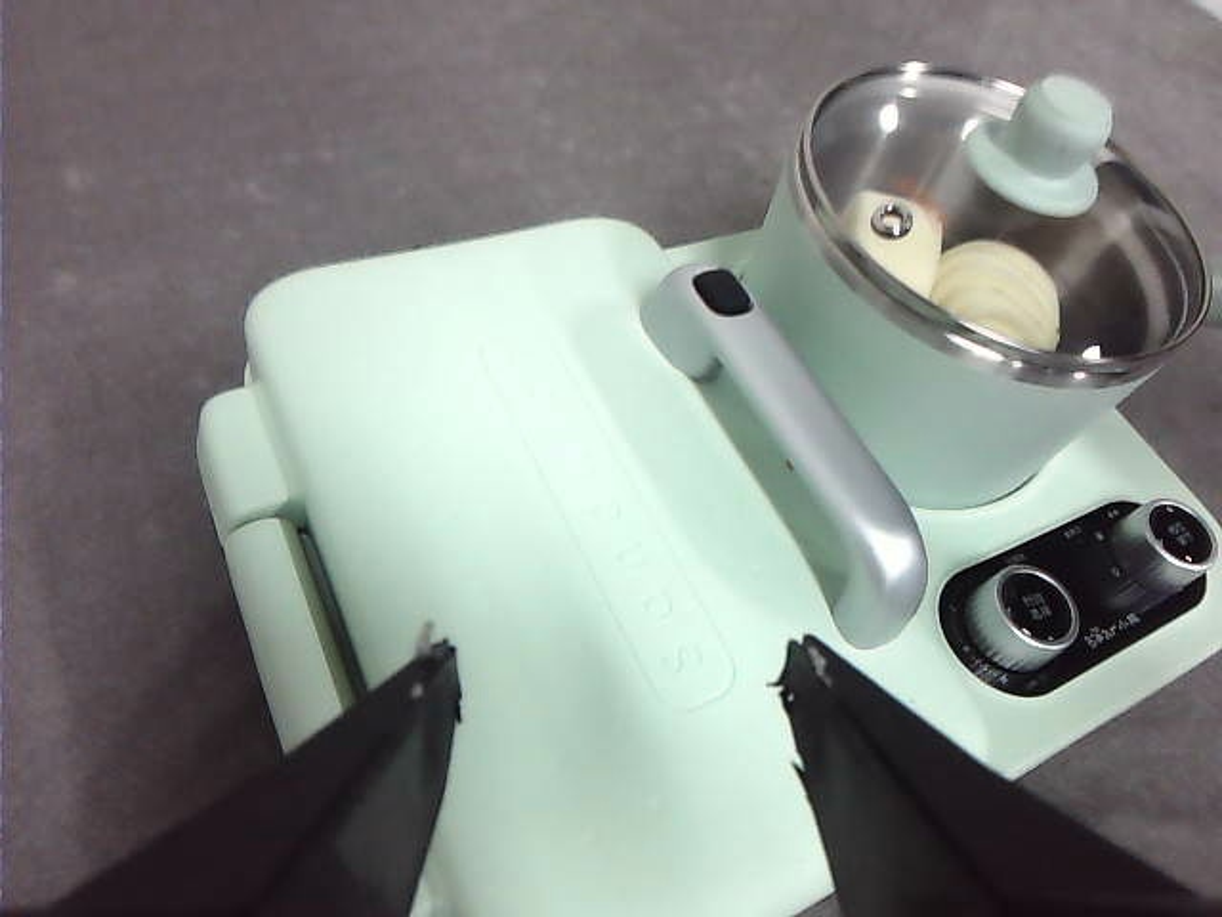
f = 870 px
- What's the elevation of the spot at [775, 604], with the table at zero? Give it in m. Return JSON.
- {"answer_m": 0.090}
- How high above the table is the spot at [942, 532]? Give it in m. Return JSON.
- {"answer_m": 0.055}
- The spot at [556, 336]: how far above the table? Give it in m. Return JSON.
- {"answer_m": 0.089}
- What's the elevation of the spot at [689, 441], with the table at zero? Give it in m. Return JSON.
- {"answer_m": 0.090}
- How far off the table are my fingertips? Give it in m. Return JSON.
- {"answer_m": 0.209}
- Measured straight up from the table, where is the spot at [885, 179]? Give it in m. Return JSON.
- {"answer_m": 0.111}
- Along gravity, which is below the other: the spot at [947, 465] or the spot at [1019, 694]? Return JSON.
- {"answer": "spot at [1019, 694]"}
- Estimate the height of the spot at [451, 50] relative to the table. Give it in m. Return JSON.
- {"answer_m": 0.000}
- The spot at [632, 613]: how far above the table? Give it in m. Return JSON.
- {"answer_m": 0.089}
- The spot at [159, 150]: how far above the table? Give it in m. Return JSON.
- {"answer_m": 0.000}
